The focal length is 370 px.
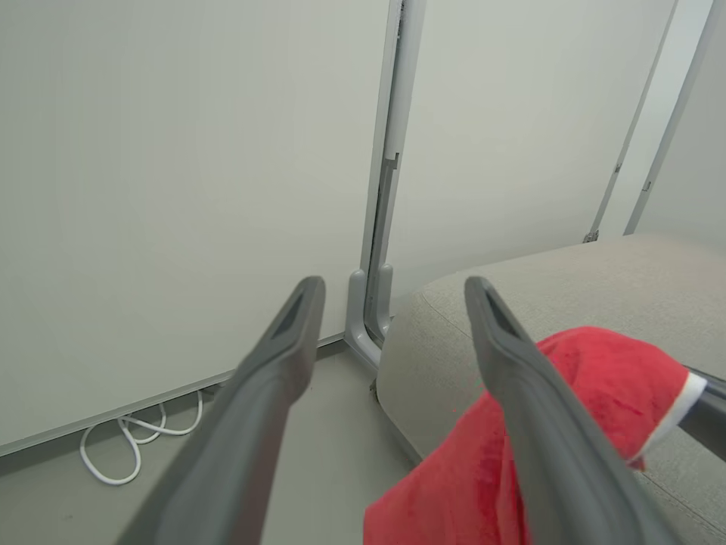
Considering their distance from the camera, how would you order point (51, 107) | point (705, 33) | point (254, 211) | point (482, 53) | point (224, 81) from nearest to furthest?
point (51, 107) → point (224, 81) → point (254, 211) → point (482, 53) → point (705, 33)

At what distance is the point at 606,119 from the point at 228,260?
1214 millimetres

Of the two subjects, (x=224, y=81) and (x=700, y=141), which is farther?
(x=700, y=141)

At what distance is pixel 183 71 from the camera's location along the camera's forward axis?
19.80 inches

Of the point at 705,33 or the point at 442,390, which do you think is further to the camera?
the point at 705,33

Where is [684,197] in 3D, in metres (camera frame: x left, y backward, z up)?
(-1.084, -1.095, 0.251)

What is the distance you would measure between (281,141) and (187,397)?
0.546 metres

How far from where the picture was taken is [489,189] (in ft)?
3.114

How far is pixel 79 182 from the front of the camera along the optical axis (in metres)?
0.500

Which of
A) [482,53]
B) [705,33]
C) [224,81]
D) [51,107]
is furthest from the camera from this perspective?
[705,33]

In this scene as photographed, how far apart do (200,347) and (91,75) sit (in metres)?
0.445

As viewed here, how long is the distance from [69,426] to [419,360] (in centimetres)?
57.1

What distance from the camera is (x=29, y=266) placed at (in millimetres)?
511

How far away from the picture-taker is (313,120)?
0.628m

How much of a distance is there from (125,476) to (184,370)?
18.2 centimetres

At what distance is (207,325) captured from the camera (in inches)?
27.12

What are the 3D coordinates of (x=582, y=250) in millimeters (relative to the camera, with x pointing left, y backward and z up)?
(-487, -762, 49)

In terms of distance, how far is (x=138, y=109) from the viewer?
0.498m

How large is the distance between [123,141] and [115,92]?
0.059 meters

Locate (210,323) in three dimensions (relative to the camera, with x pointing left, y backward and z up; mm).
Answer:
(268, -691, -90)

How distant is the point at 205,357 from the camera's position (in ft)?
2.352

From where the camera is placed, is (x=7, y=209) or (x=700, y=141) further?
(x=700, y=141)

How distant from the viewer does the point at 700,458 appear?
30.2cm
